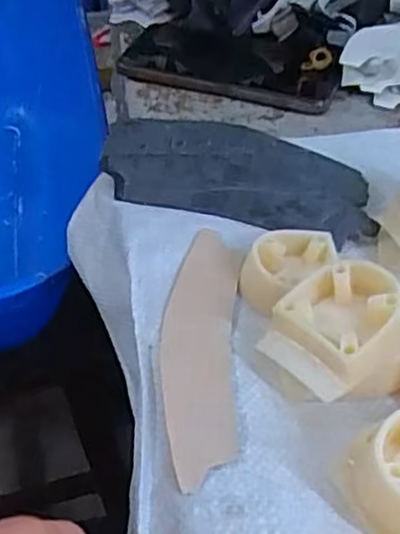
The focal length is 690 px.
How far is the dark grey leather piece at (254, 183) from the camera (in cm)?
42.1
